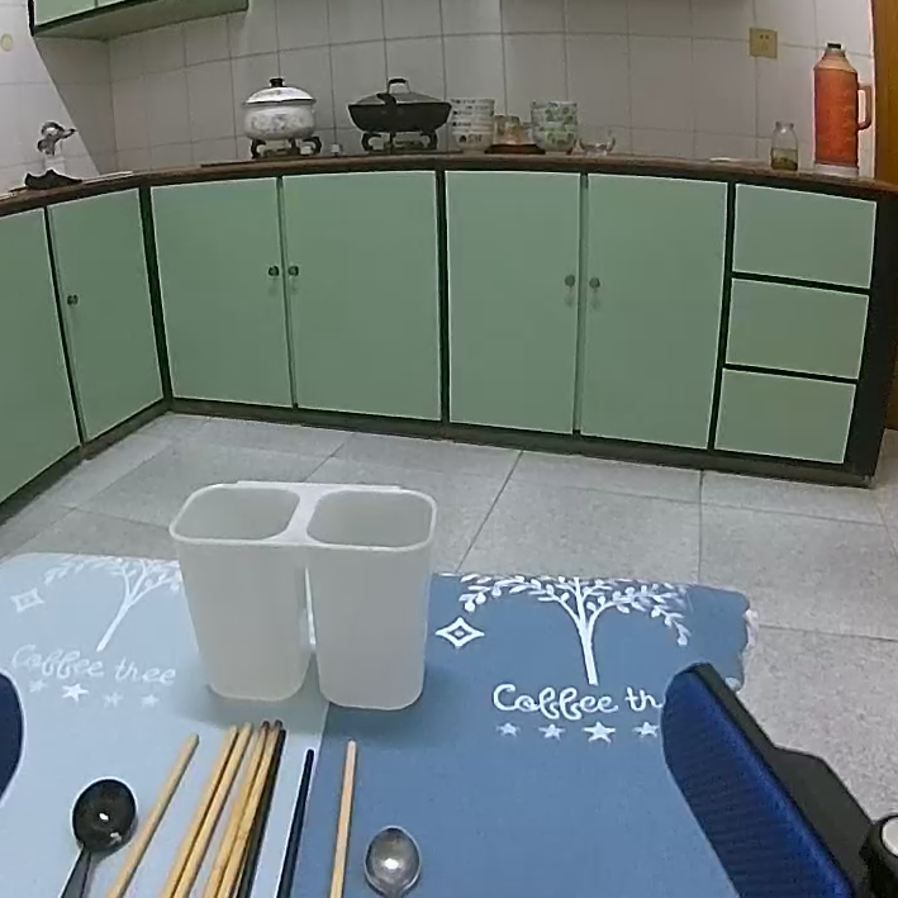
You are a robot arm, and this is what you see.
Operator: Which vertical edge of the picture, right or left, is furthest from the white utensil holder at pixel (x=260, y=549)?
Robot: Right
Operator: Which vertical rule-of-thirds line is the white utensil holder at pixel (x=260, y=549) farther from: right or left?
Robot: Right
